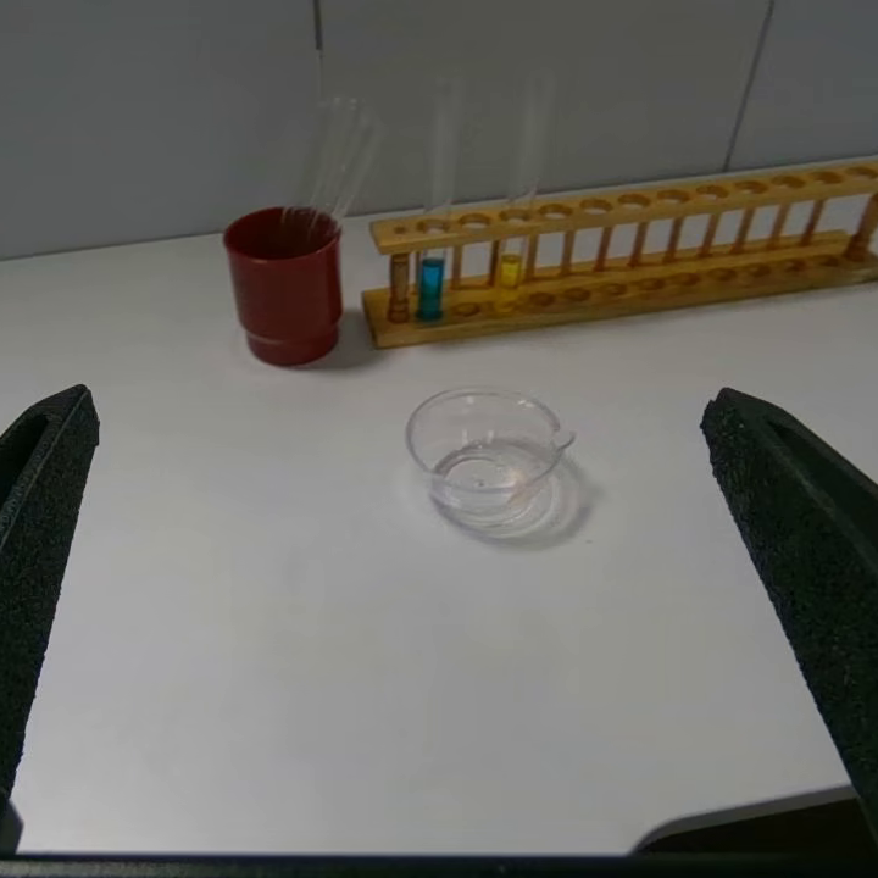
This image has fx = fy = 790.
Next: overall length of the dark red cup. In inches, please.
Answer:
4.5
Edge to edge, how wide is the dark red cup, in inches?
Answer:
2.8
